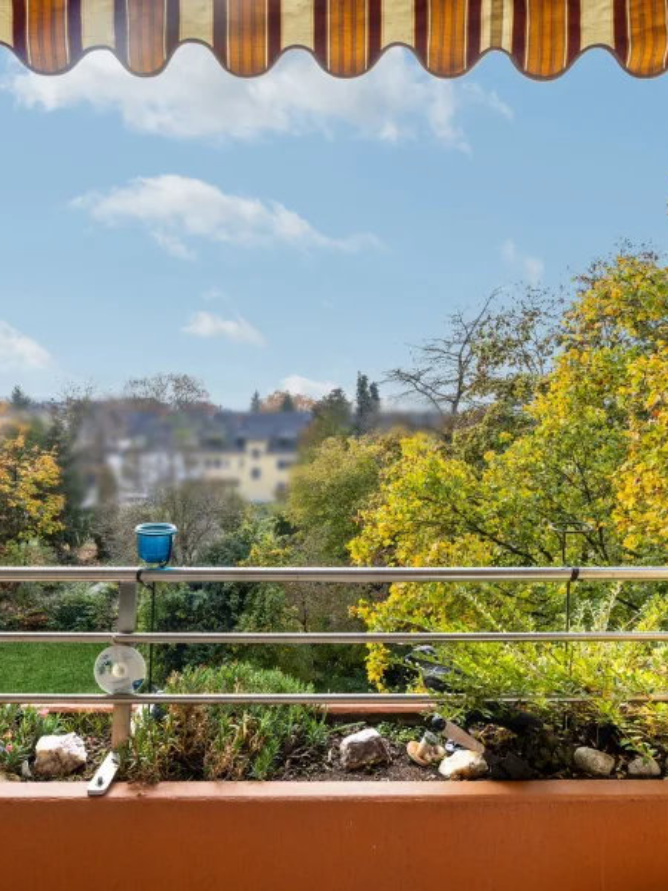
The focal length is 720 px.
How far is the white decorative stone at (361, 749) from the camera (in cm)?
181.6
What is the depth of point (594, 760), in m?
1.712
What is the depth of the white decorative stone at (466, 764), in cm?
171.9
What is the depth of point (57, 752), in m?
1.756
